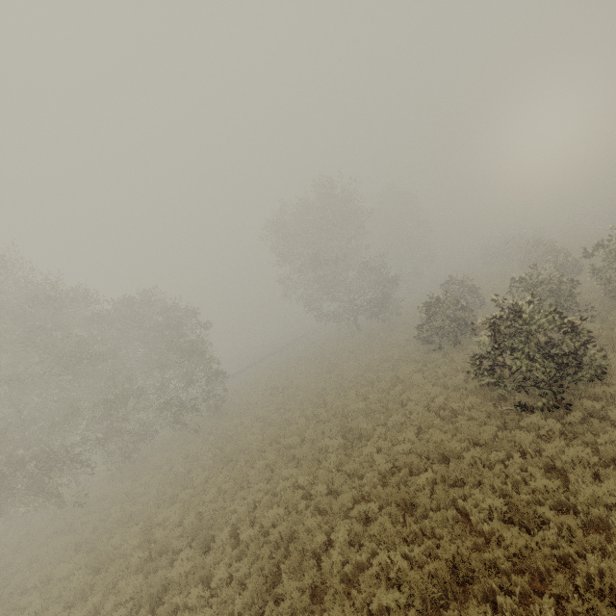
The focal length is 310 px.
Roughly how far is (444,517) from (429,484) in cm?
136

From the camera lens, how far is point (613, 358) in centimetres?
1104

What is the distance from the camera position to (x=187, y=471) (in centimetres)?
1736

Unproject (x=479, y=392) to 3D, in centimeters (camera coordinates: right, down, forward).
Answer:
(679, 333, 1217)

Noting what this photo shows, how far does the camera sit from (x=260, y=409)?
72.0ft

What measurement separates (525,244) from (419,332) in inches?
880

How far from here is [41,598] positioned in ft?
36.8

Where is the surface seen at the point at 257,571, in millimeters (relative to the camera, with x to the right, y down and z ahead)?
(-1389, 7238, 8469)

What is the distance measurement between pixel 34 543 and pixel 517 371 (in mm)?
22758

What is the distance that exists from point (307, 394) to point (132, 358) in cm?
1388

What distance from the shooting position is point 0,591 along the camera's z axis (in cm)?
1252

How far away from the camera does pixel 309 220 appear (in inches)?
1331

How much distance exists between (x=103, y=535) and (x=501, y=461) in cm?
1636

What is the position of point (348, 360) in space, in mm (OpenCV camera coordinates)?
(3536, 4535, 26625)

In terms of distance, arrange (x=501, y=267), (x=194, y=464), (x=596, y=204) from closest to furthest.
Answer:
(x=194, y=464)
(x=501, y=267)
(x=596, y=204)

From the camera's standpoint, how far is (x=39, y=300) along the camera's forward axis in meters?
16.5

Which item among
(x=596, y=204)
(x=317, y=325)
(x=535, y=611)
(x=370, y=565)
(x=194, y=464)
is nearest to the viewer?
(x=535, y=611)

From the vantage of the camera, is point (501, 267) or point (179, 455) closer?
point (179, 455)

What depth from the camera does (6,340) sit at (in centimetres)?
1659

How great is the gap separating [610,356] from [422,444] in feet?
24.6

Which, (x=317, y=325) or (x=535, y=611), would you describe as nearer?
(x=535, y=611)

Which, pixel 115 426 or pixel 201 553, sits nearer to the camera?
pixel 201 553
